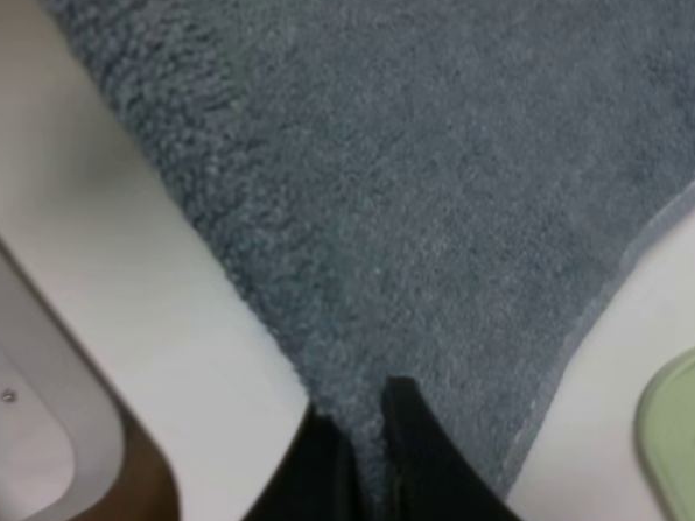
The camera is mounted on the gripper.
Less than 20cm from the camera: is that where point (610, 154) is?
No

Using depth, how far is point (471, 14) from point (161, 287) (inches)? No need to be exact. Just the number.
6

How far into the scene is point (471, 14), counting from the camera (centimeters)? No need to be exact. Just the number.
25

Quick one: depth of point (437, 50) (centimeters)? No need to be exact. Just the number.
24

